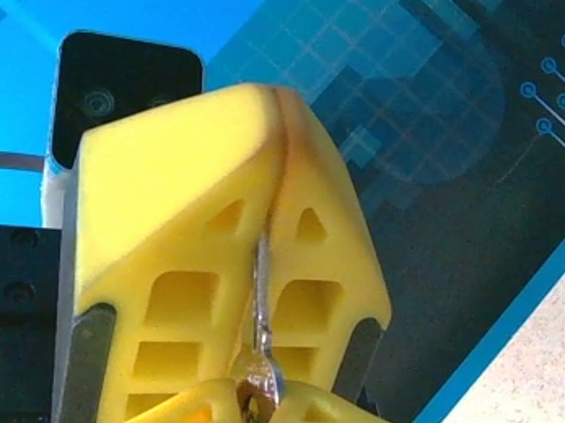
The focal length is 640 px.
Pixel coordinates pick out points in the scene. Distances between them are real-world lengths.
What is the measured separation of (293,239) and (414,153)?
2.051ft

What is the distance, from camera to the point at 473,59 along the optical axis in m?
0.70

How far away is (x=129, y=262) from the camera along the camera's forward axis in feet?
0.28

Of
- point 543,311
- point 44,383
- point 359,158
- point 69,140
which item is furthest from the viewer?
point 359,158

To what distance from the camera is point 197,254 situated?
3.46 inches

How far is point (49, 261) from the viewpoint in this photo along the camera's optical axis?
0.14 m

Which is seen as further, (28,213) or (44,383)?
(28,213)

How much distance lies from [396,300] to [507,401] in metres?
0.17

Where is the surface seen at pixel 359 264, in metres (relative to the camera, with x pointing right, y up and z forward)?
(0.011, -0.008, 0.096)

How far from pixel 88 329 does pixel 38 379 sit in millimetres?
53

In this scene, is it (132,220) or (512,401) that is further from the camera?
(512,401)

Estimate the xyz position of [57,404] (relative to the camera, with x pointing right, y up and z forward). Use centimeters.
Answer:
(-3.5, -3.0, 9.9)

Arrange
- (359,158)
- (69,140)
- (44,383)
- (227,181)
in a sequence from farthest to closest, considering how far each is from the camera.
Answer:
(359,158)
(69,140)
(44,383)
(227,181)

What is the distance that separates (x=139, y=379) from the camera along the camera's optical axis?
0.10 m

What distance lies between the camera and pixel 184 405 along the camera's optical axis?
0.08 m

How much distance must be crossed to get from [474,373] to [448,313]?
6.9 centimetres

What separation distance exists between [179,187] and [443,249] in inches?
25.34

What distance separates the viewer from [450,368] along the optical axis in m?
0.70

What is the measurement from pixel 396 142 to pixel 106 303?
2.065 ft

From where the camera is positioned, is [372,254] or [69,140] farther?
[69,140]

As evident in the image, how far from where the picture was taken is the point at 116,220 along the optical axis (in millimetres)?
90

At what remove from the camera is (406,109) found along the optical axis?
2.280ft

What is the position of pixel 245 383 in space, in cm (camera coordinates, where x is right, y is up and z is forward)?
(-0.5, -2.4, 9.0)
